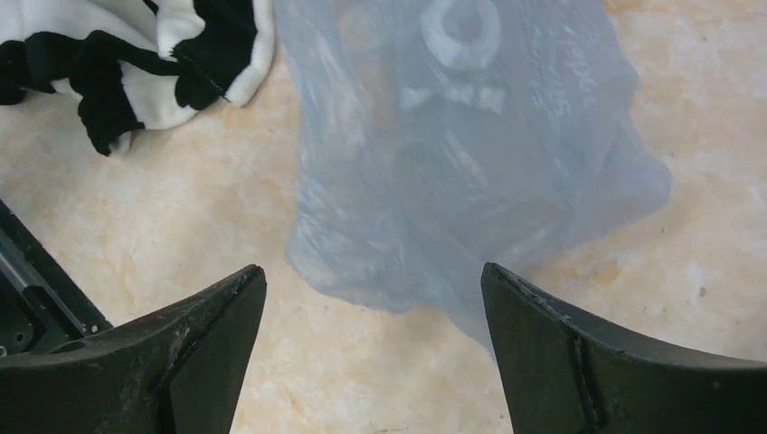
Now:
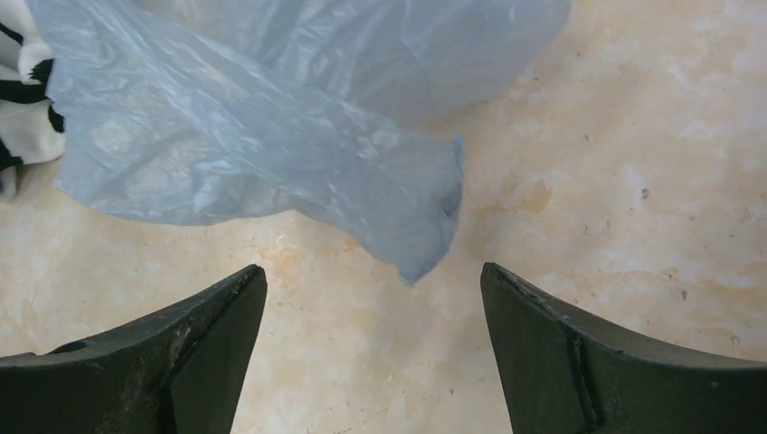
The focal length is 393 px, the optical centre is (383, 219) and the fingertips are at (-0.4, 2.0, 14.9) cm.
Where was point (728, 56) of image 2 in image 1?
out of view
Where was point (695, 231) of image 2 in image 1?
[738, 333]
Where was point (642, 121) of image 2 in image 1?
[715, 229]
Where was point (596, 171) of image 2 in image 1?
[664, 262]
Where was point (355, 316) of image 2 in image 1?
[427, 335]
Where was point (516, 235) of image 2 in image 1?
[583, 300]
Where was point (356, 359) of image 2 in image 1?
[424, 373]
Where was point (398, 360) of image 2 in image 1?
[459, 380]
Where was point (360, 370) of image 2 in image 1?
[425, 382]
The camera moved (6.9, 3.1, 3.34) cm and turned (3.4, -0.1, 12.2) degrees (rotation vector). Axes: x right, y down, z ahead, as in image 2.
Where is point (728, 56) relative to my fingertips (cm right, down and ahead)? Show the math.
In image 1: out of view, so can't triangulate
Estimated depth: about 21.8 cm
Right of the camera: about 19.4 cm
Down from the camera: about -9.2 cm
From the fingertips = (right, down, depth) - fingertips = (19.4, -9.2, 21.8) - (-0.4, 2.0, 14.9) = (19.8, -11.2, 6.9) cm
Is that point where the fingertips would close? no
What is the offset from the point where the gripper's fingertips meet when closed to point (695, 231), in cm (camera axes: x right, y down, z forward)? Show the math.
In image 1: (738, 333)
Lens distortion: small
With the camera's turn undone = (738, 333) rotated by (-3.4, 0.1, -12.2) degrees = (763, 279)
Shift in x = 763 - 695 = 68 px
Pixels from centre = 763 - 383 = 380 px
Depth = (focal length * move right - pixels from centre * move ahead) / shift = (393 * 6.9 - 380 * 3.34) / 68 = (2711.7 - 1269.2) / 68 = 1442.5 / 68 = 21.2 cm
Right of the camera: about 17.1 cm
Down from the camera: about 0.6 cm
From the fingertips = (right, down, depth) - fingertips = (17.1, 0.6, 21.2) - (-0.4, 2.0, 14.9) = (17.5, -1.4, 6.3) cm
Is that point where the fingertips would close? no
